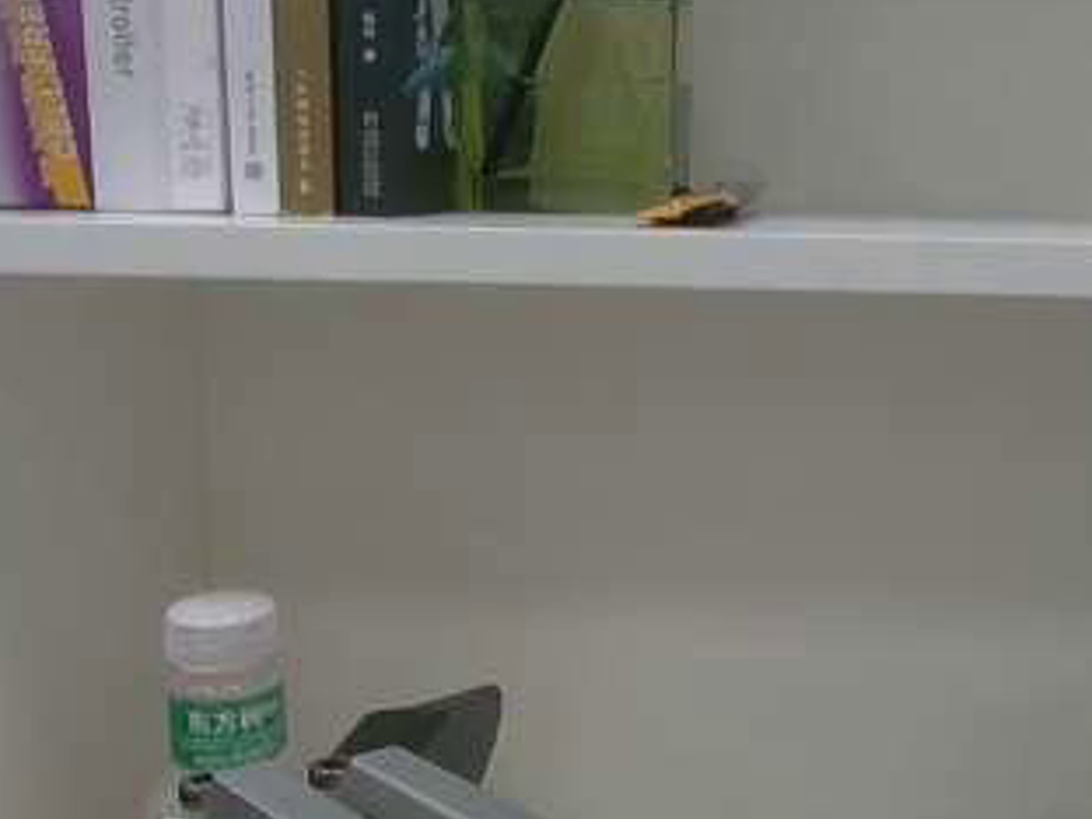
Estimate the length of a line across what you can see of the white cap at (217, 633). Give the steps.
Physical size ≈ 3.8 cm
Endpoints: (166, 633), (278, 633)
Size in the image = 278 - 166 = 112 px
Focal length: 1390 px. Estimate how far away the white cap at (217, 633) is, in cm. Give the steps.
Distance from the camera = focal length * physical size / size in the image = 1390 * 3.8 / 112 = 47.2 cm
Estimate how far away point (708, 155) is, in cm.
67.7
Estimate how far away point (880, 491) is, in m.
0.706
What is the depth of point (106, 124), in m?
0.503
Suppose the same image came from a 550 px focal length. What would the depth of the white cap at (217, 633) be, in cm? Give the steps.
Distance from the camera = focal length * physical size / size in the image = 550 * 3.8 / 112 = 18.7 cm
